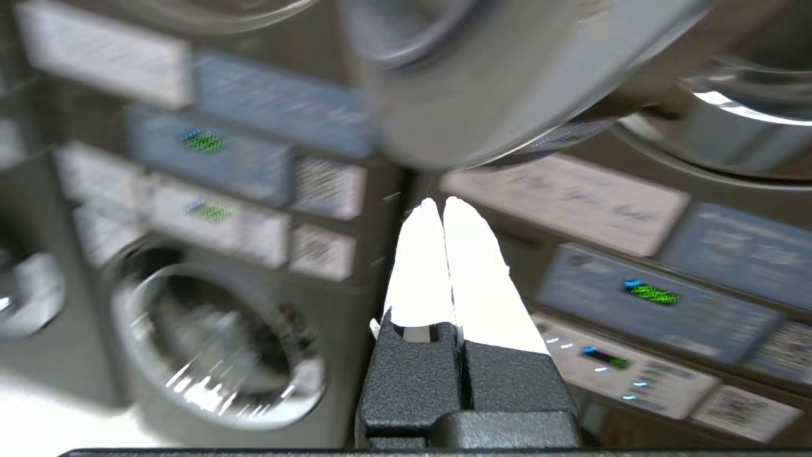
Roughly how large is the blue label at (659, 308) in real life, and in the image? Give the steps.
Real size ≈ 28.4 cm
Edge pixels: (549, 271), (758, 341)
Apparent size = √((758 - 549)² + (341 - 271)²) = 220 px
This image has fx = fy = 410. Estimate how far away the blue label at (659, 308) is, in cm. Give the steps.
Depth = focal length × real size / apparent size = 410 × 28.4 / 220 = 52.9 cm
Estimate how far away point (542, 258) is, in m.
0.58
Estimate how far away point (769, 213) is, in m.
0.46
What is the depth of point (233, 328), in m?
0.91
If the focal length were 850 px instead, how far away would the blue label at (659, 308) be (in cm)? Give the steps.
Depth = focal length × real size / apparent size = 850 × 28.4 / 220 = 109.7 cm
